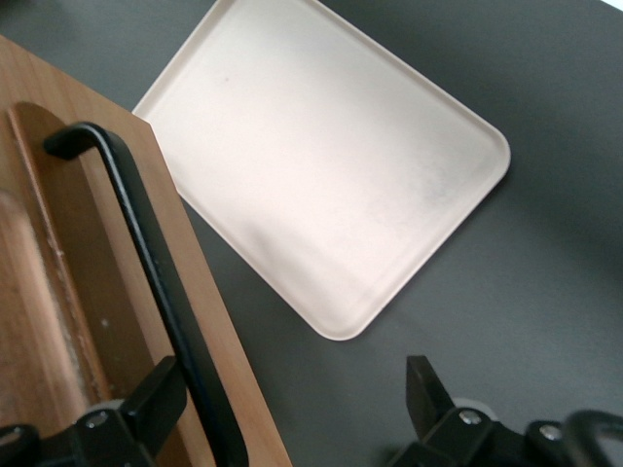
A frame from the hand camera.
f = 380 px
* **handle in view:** yes
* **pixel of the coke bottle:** coke bottle not visible
